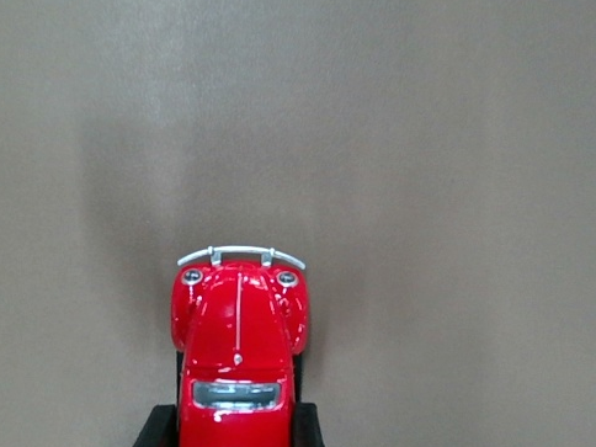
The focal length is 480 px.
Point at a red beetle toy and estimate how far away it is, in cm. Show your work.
Pixel: (238, 309)
Edge pixels: (177, 393), (296, 393)
Size in the image = 296 - 177 = 119 px
Real size ≈ 3.5 cm
Depth = focal length × real size / size in the image = 480 × 3.5 / 119 = 14.1 cm
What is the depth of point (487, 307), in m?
0.173
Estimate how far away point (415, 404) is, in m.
0.177
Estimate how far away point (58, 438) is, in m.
0.174
